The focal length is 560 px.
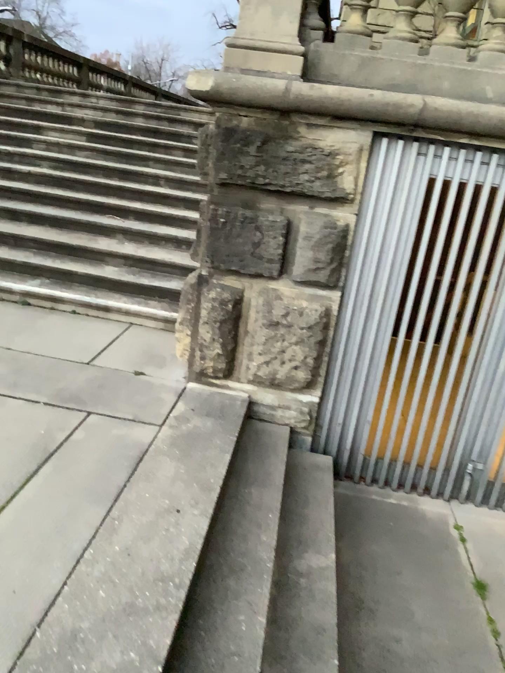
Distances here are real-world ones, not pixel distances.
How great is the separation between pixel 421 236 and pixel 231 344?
1.25 m

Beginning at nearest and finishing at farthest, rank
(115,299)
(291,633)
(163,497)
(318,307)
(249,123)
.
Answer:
1. (291,633)
2. (163,497)
3. (249,123)
4. (318,307)
5. (115,299)

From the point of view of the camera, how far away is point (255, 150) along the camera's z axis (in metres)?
3.01

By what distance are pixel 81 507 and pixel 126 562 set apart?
0.37m

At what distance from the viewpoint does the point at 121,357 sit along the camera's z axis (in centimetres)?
372

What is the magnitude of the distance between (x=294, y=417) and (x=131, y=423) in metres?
1.07

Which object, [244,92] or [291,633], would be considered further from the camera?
[244,92]

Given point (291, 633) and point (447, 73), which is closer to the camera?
point (291, 633)

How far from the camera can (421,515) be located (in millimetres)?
3428

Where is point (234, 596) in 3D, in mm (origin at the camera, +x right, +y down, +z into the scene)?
(-65, 1005, 2094)

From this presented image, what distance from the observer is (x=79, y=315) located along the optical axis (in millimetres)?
4324

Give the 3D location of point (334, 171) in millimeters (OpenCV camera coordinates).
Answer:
(444, -853, 3004)

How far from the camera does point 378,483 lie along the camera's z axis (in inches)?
143

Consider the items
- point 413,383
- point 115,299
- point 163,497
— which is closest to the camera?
point 163,497

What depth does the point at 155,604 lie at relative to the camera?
182cm

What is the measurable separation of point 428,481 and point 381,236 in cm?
162

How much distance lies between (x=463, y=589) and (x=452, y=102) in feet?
8.18

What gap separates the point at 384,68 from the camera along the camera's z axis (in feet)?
9.76

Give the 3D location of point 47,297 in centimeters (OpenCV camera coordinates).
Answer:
(-167, -26, 455)

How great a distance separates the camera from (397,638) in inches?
97.5

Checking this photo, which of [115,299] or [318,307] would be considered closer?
[318,307]

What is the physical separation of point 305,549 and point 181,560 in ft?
2.74

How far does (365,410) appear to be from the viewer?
3.57m
